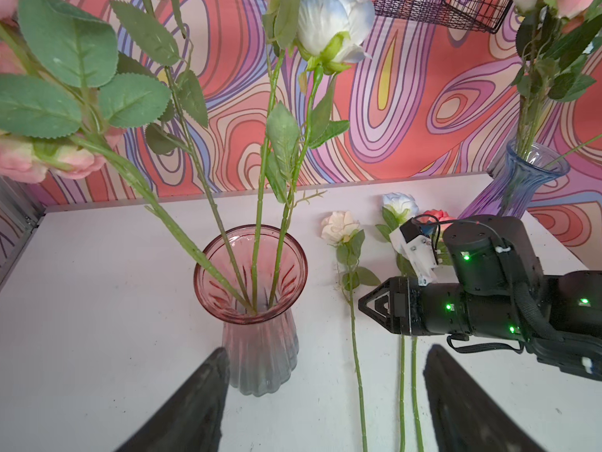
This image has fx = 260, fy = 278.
Gripper-to-green stem at pixel column 414, row 401 alignment offset, please. Measure in m. No need to be exact. 0.13m to the right, 0.30m down
I want to know the distance between the gripper fingertips and the vase at pixel column 259, row 338. Measure in m. No need to be exact. about 0.19m
I'd like the distance from the camera to the green stem at pixel column 414, row 401. Measure in m. No need to be exact. about 0.37m
